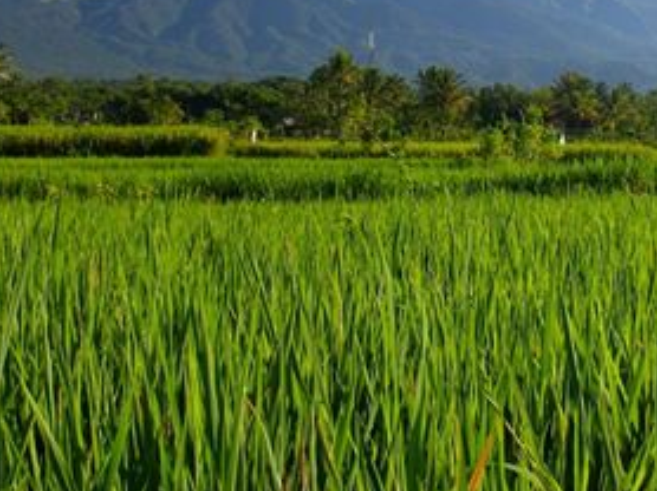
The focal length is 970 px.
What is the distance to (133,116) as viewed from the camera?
76458 mm

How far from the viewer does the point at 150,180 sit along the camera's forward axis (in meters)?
11.1

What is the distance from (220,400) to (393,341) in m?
0.28

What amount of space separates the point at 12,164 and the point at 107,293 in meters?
14.0

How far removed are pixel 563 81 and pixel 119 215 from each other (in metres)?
73.5

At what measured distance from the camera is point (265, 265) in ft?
9.09

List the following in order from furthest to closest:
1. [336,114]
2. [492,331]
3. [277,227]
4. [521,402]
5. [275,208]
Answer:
[336,114], [275,208], [277,227], [492,331], [521,402]

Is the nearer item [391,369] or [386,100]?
[391,369]

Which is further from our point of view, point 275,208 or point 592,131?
point 592,131

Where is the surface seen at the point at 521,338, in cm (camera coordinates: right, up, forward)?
(31, -15, 156)

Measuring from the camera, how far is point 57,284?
2.34 meters

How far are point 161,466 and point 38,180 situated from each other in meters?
10.8

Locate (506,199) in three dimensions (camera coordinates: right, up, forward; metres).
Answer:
(1.00, 0.26, 5.42)

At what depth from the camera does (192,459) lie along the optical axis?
1125mm

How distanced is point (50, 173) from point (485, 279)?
10659 millimetres

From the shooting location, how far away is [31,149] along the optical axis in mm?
26320

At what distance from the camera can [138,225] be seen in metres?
3.84

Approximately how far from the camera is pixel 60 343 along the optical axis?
1674 millimetres

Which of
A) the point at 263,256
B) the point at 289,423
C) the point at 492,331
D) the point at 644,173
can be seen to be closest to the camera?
the point at 289,423

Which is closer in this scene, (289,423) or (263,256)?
(289,423)

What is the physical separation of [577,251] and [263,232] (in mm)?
1325

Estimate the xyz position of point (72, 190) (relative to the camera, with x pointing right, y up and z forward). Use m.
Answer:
(-2.55, 0.57, 10.00)

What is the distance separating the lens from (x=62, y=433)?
3.79ft
